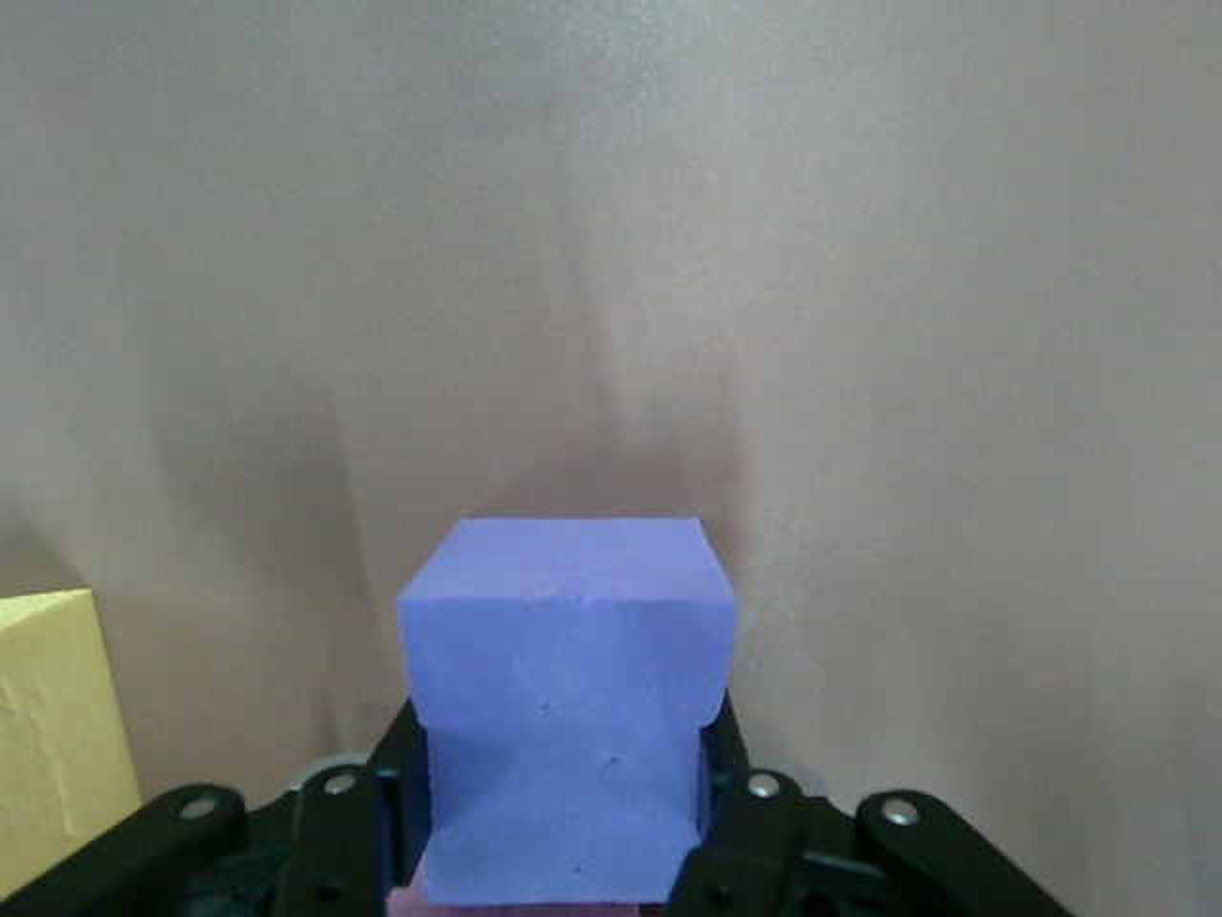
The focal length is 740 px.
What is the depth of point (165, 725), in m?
0.20
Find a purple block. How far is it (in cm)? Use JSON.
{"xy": [569, 640], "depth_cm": 12.8}
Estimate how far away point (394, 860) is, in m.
0.12
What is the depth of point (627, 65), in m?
0.17
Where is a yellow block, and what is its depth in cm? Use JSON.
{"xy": [65, 759], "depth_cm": 17.6}
